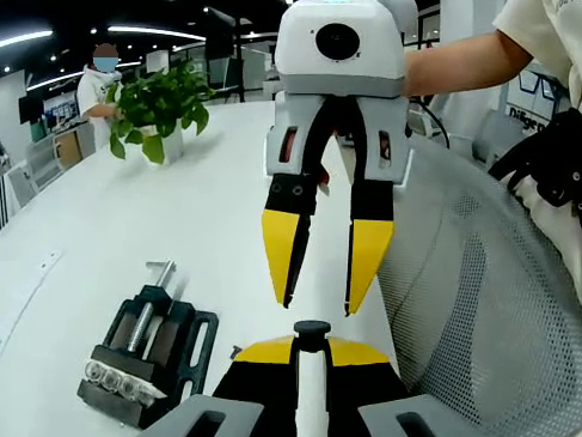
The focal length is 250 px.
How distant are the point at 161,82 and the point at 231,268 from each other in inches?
22.76

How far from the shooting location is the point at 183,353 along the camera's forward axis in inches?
8.17

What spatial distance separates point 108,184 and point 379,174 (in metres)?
0.763

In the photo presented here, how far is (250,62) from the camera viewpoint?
15.761ft

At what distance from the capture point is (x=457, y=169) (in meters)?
0.264

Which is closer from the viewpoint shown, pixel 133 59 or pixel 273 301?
pixel 273 301

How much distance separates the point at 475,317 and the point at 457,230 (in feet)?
0.348

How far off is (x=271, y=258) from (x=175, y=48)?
6399 mm

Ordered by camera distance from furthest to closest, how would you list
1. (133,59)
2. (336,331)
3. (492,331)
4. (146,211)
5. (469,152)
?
1. (133,59)
2. (469,152)
3. (146,211)
4. (336,331)
5. (492,331)

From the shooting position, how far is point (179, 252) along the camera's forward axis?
351 mm

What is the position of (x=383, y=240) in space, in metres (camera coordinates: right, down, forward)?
(0.044, 0.010, 0.115)

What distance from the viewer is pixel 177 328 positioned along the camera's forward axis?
8.45 inches

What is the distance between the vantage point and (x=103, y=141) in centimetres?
117.3

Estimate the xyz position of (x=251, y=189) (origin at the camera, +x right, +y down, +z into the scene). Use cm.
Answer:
(-8.0, -5.9, 51.0)

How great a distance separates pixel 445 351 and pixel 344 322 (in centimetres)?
11.2

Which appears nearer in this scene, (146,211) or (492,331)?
(492,331)

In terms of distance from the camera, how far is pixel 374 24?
9.3 cm

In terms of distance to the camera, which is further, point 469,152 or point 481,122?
point 469,152

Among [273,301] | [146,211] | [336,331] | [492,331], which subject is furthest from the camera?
[146,211]

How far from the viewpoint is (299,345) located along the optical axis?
106mm

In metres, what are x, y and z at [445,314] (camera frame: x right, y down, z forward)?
(0.157, 0.097, 0.210)

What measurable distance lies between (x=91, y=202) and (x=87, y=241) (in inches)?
8.19

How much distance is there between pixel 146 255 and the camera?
345 mm
